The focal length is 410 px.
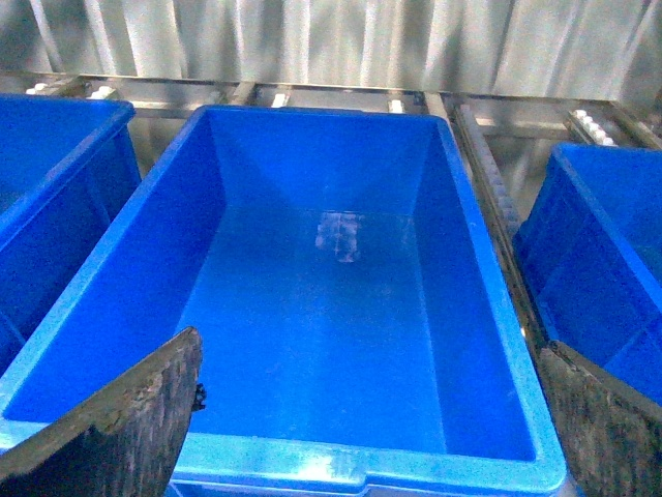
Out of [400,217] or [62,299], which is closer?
[62,299]

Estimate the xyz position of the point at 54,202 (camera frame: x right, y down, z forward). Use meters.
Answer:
(-0.294, -0.056, 0.434)

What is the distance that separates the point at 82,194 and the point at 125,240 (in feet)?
0.550

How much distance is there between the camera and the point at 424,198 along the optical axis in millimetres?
616

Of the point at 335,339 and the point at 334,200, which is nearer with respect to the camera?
the point at 335,339

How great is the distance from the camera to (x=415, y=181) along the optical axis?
0.653 metres

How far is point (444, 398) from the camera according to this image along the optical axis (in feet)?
1.381

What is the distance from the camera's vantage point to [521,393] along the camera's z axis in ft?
0.849

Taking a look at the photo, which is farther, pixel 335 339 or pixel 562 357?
pixel 335 339

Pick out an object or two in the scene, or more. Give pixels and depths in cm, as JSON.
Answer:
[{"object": "empty blue box", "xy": [341, 456], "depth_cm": 21.7}]

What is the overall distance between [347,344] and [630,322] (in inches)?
11.05

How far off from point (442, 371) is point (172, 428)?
1.298 ft

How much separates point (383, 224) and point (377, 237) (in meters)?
0.037

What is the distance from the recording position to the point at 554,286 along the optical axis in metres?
0.506

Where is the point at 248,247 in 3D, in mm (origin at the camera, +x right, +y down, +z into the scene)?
(-123, -10, 616)

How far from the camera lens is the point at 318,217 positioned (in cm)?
67.9

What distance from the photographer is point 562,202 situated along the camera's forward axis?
503 millimetres

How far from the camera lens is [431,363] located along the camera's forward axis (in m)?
0.469
